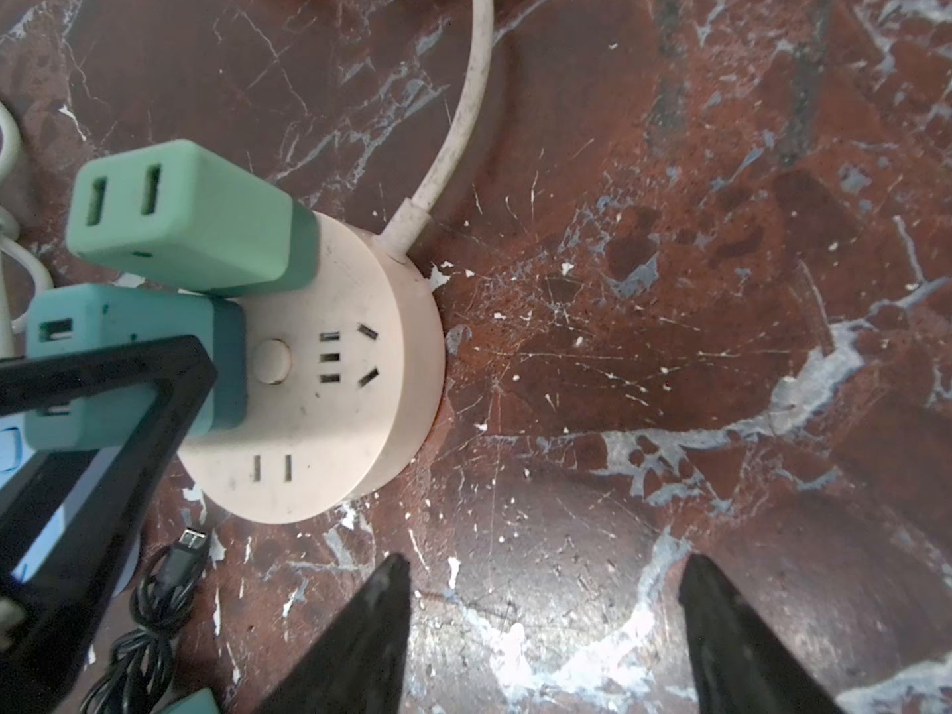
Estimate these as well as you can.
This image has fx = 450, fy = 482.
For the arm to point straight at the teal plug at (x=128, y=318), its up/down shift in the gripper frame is 3.3 cm up.
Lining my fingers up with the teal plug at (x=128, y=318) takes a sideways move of 11.0 cm left.
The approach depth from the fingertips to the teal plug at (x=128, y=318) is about 4.8 cm.
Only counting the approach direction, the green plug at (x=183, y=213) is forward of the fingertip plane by 4.7 cm.
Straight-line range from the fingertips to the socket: 8.2 cm.
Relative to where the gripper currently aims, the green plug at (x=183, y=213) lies 8.5 cm left and 6.0 cm up.
